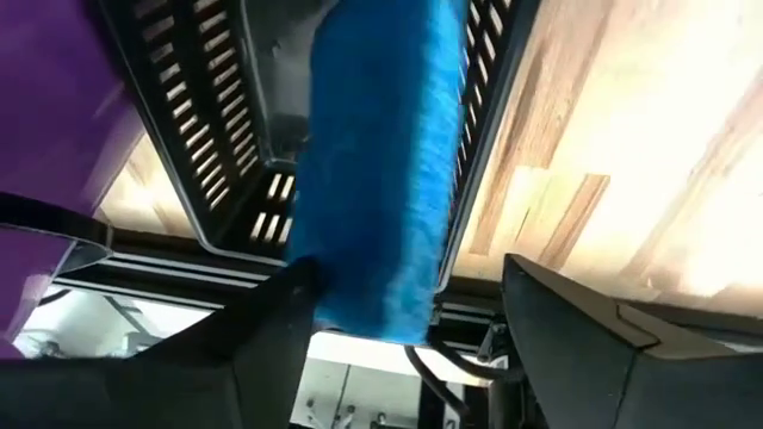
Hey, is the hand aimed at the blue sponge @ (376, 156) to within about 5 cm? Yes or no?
yes

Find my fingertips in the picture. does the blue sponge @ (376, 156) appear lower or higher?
higher

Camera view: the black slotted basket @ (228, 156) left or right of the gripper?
left

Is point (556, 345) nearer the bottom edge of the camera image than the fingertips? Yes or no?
yes

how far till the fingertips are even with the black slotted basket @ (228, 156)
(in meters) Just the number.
0.074

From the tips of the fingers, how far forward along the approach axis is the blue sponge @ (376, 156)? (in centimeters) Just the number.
0.5

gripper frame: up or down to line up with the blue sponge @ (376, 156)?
up

